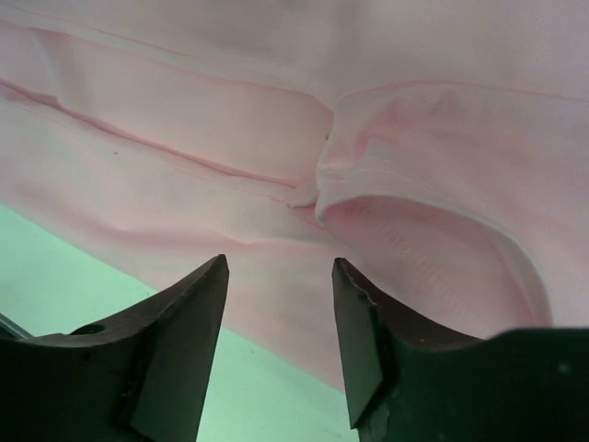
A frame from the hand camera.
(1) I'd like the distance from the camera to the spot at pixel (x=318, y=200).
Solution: 18.3 cm.
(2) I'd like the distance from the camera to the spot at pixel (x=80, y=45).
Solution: 23.3 cm.
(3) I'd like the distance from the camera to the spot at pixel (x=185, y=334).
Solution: 9.3 cm.
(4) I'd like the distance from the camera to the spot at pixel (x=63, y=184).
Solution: 28.2 cm.
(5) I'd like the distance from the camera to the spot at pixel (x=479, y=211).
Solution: 15.9 cm.
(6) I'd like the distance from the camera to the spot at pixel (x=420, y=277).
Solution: 17.9 cm.
